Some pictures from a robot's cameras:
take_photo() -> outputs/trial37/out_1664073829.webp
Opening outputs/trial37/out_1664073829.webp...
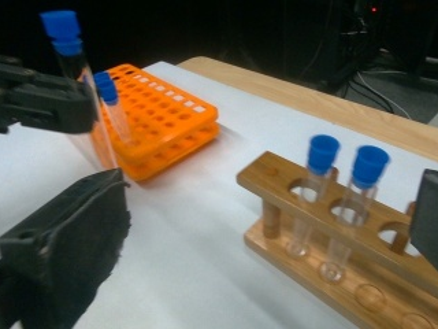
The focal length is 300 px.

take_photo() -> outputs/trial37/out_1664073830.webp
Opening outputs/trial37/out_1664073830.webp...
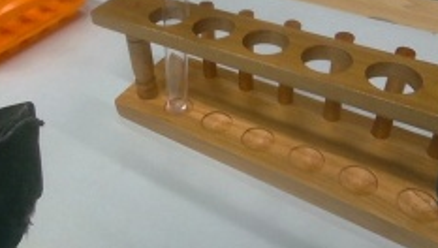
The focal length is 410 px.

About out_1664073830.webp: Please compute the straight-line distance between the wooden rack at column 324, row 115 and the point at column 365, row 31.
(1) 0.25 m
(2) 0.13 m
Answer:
2
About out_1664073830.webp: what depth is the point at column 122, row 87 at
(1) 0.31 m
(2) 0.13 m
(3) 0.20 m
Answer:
1
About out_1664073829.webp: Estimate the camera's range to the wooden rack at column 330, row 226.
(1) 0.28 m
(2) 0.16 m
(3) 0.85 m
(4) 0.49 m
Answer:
2
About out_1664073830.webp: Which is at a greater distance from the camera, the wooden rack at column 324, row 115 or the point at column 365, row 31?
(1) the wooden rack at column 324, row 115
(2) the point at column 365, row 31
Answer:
2
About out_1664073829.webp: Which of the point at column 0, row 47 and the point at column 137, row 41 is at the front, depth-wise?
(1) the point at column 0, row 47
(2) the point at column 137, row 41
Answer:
1
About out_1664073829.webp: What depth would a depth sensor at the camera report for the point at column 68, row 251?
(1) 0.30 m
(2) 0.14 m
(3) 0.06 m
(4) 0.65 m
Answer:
3
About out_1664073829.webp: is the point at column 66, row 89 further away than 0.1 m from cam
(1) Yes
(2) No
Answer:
1
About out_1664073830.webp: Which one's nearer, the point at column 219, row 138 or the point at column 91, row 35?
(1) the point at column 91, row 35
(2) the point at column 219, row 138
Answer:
2
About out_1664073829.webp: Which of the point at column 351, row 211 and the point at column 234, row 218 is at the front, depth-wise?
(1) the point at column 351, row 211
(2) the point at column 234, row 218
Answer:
1
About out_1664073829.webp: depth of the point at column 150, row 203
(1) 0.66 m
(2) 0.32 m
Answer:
2
